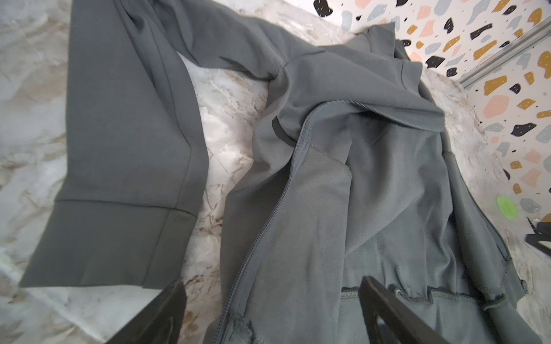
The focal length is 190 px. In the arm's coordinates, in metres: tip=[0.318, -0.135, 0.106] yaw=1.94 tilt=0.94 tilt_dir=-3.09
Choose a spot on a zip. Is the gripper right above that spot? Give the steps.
Zip: at (307, 127)
Spot straight below the gripper: (236, 285)
Offset right in the picture ≈ 0.073 m
Offset up in the picture ≈ 0.155 m
Picture right, in the arm's axes = (cos(yaw), sin(yaw)) = (cos(1.94), sin(1.94)) = (-0.361, 0.933)
Picture up, in the arm's axes = (-sin(yaw), cos(yaw)) = (-0.933, -0.361)
Move = offset right × picture right + offset up × picture up = 0.073 × (-0.361, 0.933) + 0.155 × (-0.933, -0.361) = (-0.171, 0.012) m
Goal = tip + move = (0.318, -0.135) + (-0.171, 0.012) = (0.147, -0.123) m
Distance to move = √((-0.171)² + 0.012²) = 0.171 m
Lined up (within 0.02 m)? 0.171 ≥ 0.02, so no
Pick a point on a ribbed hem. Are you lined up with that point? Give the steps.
Ribbed hem: at (106, 244)
Spot straight below the gripper: (236, 285)
Offset right in the picture ≈ -0.093 m
Offset up in the picture ≈ 0.026 m
Picture right, in the arm's axes = (cos(yaw), sin(yaw)) = (cos(1.94), sin(1.94)) = (-0.361, 0.933)
Picture up, in the arm's axes = (-sin(yaw), cos(yaw)) = (-0.933, -0.361)
Move = offset right × picture right + offset up × picture up = -0.093 × (-0.361, 0.933) + 0.026 × (-0.933, -0.361) = (0.009, -0.096) m
Goal = tip + move = (0.318, -0.135) + (0.009, -0.096) = (0.327, -0.231) m
Distance to move = √(0.009² + (-0.096)²) = 0.096 m
Lined up (within 0.02 m)? 0.096 ≥ 0.02, so no
